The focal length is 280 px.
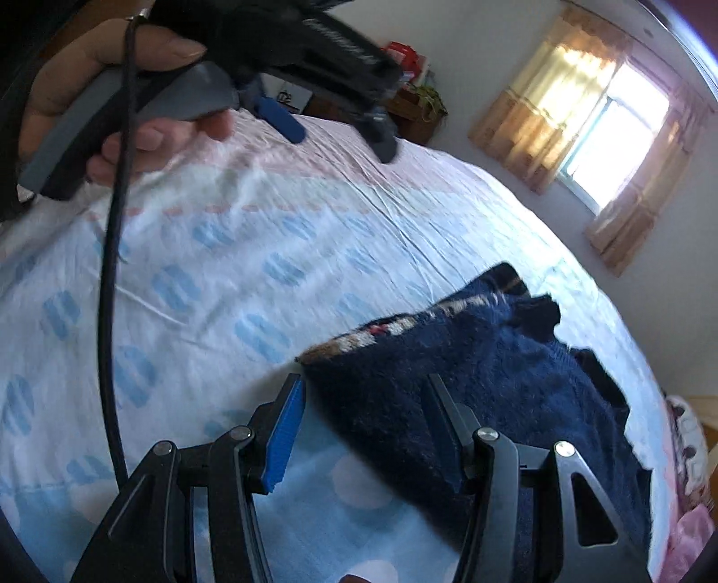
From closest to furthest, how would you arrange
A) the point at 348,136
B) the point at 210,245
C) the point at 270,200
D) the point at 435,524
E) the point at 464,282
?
the point at 435,524 → the point at 210,245 → the point at 270,200 → the point at 464,282 → the point at 348,136

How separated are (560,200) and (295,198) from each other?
2063mm

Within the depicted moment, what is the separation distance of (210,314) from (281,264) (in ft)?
0.202

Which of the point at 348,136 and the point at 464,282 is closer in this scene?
the point at 464,282

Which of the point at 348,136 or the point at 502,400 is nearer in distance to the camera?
the point at 502,400

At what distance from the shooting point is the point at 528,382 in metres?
0.171

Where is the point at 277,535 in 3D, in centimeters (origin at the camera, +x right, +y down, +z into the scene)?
(-3.2, 8.7, 7.6)

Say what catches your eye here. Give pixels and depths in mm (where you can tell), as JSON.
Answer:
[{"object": "sweater", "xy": [494, 381], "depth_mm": 160}, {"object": "black cable", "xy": [112, 269]}]

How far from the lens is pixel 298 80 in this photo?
9.7cm

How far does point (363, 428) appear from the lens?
0.114m

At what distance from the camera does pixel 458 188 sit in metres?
0.542

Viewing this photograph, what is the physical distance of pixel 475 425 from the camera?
7.9 centimetres

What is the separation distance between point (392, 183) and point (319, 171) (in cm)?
12.0

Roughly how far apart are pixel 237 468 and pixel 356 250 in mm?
189

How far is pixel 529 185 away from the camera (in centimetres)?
158.1

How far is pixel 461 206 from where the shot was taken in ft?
1.492

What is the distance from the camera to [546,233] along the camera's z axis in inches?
30.47

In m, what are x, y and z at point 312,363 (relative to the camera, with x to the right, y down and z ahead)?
(-0.022, 0.025, 0.123)
